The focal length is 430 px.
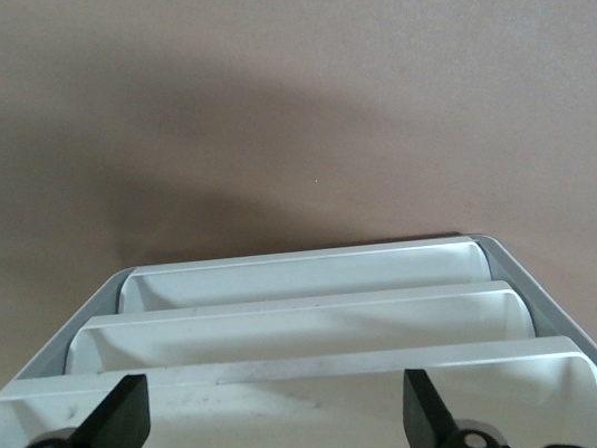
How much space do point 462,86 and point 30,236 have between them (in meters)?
0.33

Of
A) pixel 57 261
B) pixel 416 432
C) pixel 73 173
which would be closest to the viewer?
pixel 416 432

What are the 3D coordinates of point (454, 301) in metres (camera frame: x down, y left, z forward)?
(0.042, -0.086, 0.236)

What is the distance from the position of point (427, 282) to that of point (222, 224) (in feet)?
0.50

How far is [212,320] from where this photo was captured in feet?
0.83

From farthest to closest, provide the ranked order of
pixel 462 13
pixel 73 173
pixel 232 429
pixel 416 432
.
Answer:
1. pixel 73 173
2. pixel 462 13
3. pixel 232 429
4. pixel 416 432

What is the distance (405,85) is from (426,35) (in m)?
0.03

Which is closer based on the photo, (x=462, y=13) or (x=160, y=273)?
(x=462, y=13)

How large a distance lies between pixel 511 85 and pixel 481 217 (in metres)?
0.09

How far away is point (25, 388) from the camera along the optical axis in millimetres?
198

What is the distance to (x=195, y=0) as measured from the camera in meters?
0.27

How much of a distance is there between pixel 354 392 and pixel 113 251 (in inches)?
9.20

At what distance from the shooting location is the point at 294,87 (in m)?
0.28

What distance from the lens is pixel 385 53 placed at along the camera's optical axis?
0.897 feet

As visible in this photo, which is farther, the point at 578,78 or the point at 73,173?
the point at 73,173

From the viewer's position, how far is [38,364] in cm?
23.9

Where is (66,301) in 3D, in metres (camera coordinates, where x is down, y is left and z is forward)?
(0.063, 0.189, 0.355)

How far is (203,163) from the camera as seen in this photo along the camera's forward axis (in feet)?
1.00

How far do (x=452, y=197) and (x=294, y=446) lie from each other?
19.9 cm

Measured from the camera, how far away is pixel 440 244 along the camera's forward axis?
300 mm

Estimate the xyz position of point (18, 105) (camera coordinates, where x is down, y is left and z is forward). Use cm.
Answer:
(-8.1, 19.2, 29.6)

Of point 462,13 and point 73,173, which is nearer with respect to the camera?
point 462,13

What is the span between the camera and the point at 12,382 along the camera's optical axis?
202mm
